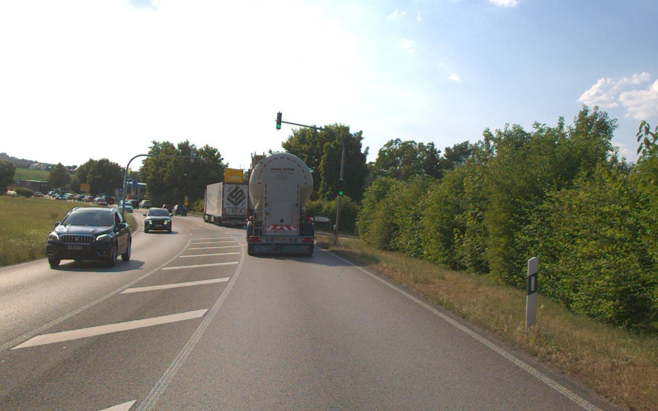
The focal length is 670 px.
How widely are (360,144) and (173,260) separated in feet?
150

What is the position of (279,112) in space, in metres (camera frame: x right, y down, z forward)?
(-2.73, -4.88, 36.65)

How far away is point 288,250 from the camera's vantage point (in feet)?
80.6

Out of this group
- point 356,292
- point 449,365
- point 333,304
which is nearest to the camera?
point 449,365

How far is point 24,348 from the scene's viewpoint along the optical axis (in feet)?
24.2

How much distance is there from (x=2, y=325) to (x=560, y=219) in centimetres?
999

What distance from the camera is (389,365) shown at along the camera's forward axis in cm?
689

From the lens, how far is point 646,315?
32.8ft

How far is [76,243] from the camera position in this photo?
18348 mm

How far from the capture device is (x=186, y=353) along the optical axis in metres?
7.25

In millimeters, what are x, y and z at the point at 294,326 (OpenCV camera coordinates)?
(-478, 1601, 9225)

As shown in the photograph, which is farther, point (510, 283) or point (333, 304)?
point (510, 283)

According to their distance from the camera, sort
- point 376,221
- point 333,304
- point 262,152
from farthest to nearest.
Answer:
point 376,221
point 262,152
point 333,304

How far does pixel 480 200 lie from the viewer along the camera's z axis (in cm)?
1911

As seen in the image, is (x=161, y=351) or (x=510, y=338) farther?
(x=510, y=338)

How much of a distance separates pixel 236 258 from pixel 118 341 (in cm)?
1506

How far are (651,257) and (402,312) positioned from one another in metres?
3.74

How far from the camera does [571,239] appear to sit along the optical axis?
1257 centimetres

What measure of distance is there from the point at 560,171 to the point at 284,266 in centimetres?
856

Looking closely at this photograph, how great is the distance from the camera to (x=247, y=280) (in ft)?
51.3

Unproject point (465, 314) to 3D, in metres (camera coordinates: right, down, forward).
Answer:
(2.13, 1.63, 10.48)

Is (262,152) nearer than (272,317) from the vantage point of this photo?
No

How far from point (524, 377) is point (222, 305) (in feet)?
19.5
